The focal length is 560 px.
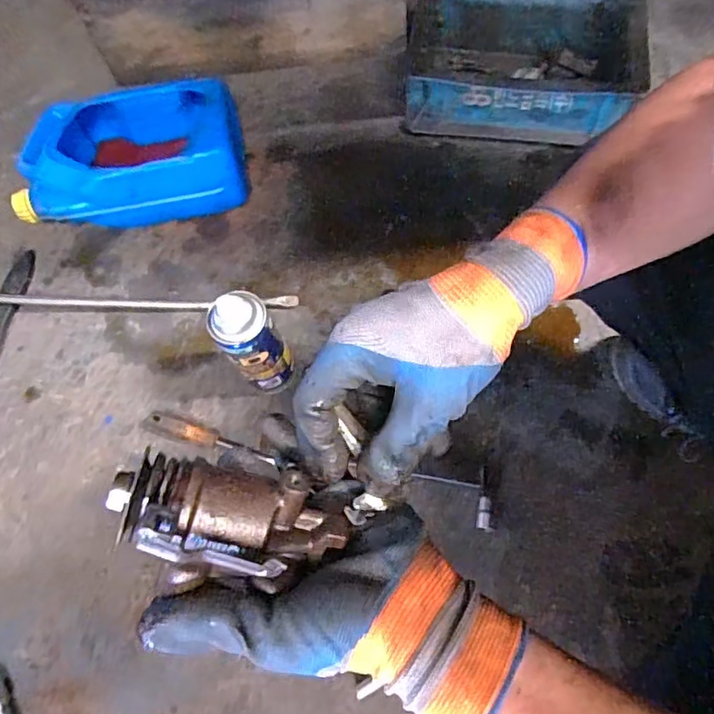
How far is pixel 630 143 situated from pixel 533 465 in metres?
0.439

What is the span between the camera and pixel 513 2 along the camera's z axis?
83.7cm

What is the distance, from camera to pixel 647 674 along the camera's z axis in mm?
545

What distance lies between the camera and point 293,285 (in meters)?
0.784

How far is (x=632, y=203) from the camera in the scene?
30.1cm

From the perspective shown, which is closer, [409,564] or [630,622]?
[409,564]

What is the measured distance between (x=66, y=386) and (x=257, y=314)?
1.061 feet

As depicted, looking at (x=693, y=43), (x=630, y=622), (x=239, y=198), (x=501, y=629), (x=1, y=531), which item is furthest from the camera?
(x=693, y=43)

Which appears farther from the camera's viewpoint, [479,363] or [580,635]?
[580,635]

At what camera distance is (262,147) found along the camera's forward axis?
35.07 inches

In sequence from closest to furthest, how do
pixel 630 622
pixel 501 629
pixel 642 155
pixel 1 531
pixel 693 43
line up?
pixel 501 629
pixel 642 155
pixel 630 622
pixel 1 531
pixel 693 43

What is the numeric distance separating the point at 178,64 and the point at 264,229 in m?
0.333

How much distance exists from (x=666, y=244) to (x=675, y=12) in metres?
0.851

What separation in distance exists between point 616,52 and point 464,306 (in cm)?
86.5

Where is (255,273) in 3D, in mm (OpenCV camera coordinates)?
(-139, -116, 794)

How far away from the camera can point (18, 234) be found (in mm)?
863

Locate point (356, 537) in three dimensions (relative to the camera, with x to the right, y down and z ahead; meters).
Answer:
(0.000, 0.095, 0.291)

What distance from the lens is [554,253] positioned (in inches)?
11.19

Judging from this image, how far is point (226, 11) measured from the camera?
861mm

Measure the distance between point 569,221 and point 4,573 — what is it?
0.730 metres

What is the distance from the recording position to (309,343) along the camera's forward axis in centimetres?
73.3

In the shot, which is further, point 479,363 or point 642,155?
point 642,155

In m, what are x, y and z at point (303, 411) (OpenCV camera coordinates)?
(-0.028, 0.029, 0.297)
